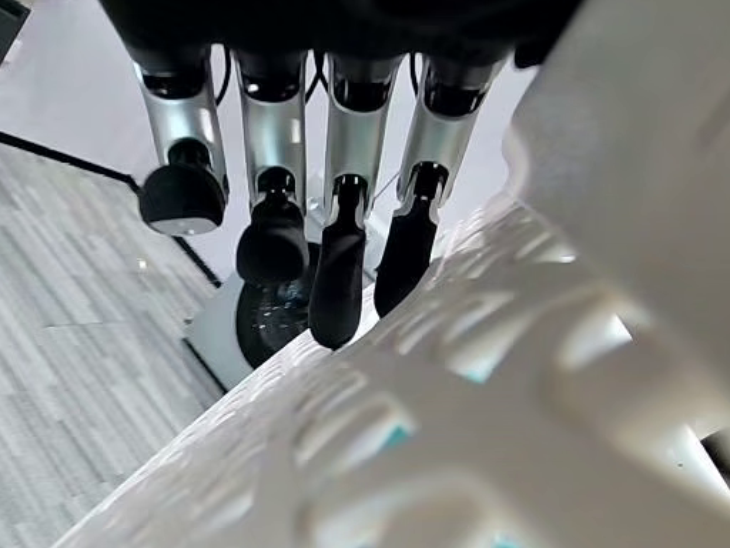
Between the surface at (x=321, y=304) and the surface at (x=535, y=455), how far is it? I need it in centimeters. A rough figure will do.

Around 8 cm

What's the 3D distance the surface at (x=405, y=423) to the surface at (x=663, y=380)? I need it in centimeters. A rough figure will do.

Around 5 cm

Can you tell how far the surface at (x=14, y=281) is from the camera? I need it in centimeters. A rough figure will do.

Around 108 cm

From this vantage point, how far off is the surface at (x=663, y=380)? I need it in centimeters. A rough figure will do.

Around 7 cm

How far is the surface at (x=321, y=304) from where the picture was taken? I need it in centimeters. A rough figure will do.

Around 14 cm

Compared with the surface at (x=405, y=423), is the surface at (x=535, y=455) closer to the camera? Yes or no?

Yes

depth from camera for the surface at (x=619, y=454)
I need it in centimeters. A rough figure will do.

Around 6 cm

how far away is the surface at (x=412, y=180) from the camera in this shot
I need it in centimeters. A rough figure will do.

Around 13 cm

